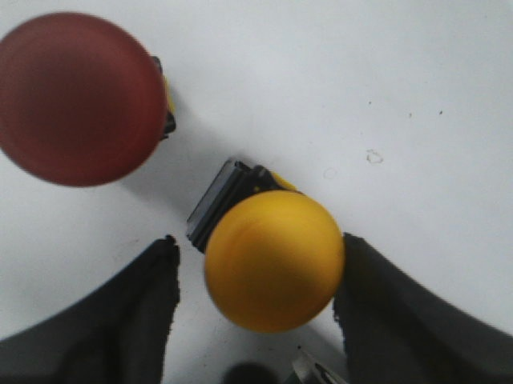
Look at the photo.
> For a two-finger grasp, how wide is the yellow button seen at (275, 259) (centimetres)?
3.8 cm
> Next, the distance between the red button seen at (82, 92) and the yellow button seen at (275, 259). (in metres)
0.061 m
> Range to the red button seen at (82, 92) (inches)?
3.4 in
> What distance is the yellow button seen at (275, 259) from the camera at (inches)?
4.1 in
